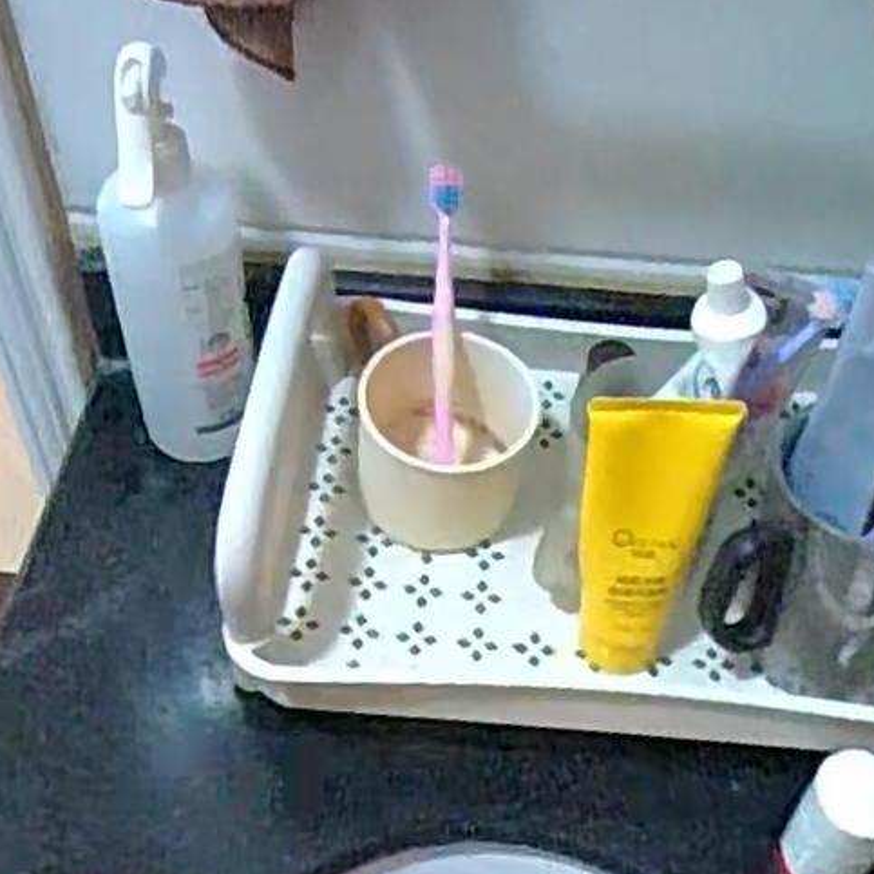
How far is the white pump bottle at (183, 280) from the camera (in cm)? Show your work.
Edges: (128, 42), (220, 460)
Physical size ≈ 21.0 cm
Size in the image = √((220 - 128)² + (460 - 42)²) = 428 px
Focal length ≈ 1200 px
Depth = focal length · physical size / size in the image = 1200 · 21.0 / 428 = 58.9 cm
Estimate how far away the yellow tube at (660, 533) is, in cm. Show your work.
Edges: (657, 398), (634, 674)
Physical size ≈ 11.9 cm
Size in the image = √((657 - 634)² + (674 - 398)²) = 277 px
Depth = focal length · physical size / size in the image = 1200 · 11.9 / 277 = 51.6 cm
